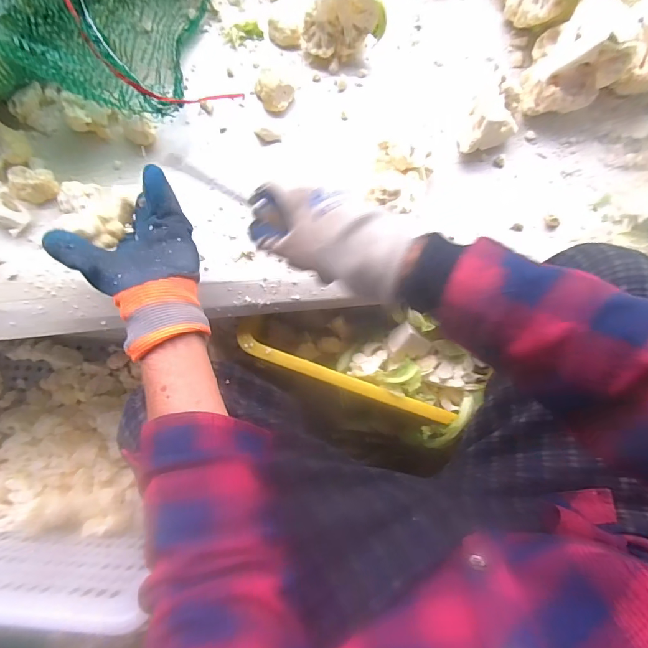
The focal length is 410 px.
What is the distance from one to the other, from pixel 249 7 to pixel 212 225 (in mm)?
297

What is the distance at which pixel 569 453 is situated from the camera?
0.39 m

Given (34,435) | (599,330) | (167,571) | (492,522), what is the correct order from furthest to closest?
1. (34,435)
2. (492,522)
3. (167,571)
4. (599,330)

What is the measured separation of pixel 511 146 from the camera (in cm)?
52.1

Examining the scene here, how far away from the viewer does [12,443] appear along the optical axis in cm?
72.9

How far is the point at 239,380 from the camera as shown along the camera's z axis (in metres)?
0.43

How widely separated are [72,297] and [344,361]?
0.35 metres

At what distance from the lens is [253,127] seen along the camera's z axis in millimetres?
507

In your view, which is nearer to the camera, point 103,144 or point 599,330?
point 599,330

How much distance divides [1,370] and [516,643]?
0.96 meters

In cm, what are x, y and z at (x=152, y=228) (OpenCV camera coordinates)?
(-17.2, -9.5, 40.0)

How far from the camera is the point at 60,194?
460mm

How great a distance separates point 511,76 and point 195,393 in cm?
55.3

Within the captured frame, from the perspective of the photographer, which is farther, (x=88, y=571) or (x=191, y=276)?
(x=88, y=571)

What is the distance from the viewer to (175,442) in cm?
31.6

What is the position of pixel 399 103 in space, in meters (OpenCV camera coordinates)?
(0.094, -0.276, 0.507)

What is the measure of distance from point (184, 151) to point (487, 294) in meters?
0.41

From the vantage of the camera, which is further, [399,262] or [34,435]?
[34,435]

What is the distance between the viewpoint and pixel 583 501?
1.193 feet

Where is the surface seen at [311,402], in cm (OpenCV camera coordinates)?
(-2.4, 14.9, 76.8)

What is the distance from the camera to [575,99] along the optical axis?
49.7 cm

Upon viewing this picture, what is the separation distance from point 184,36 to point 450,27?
1.141 ft

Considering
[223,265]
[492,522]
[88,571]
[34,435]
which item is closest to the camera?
[492,522]
